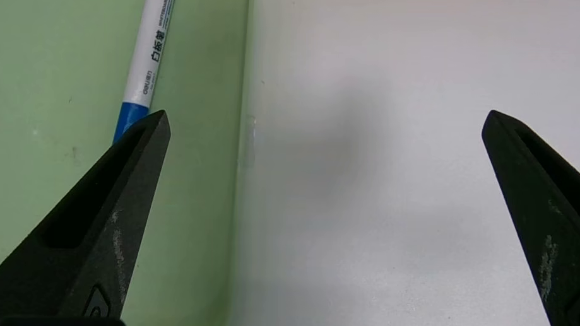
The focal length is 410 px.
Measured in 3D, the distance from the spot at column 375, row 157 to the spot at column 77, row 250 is 19.0 centimetres.
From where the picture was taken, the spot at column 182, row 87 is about 25.8 centimetres away.
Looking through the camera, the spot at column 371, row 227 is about 23.7 centimetres away.
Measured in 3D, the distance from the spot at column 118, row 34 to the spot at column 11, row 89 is 7.9 centimetres.
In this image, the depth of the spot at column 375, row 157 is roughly 24.3 centimetres.
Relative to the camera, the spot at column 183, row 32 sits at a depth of 26.3 centimetres.
